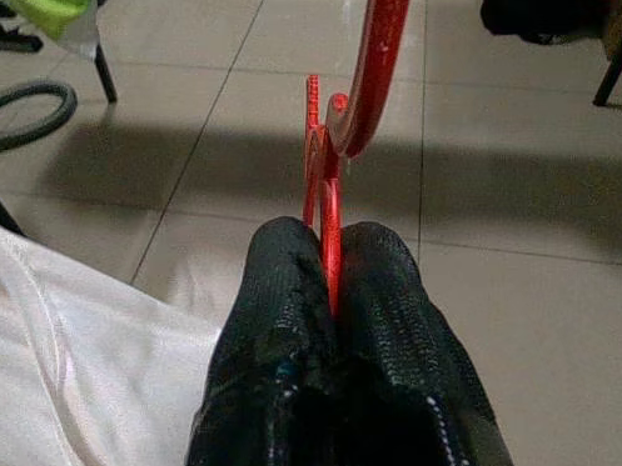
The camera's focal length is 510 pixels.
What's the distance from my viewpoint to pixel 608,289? Measured from the camera, pixel 608,289 is 96.5 centimetres away.
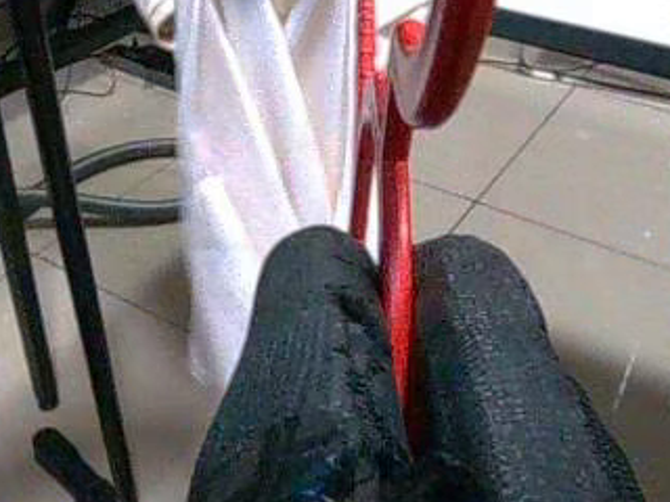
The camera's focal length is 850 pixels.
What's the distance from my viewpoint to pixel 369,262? Measured from the camera, pixel 369,262 is 8.6 centimetres away.
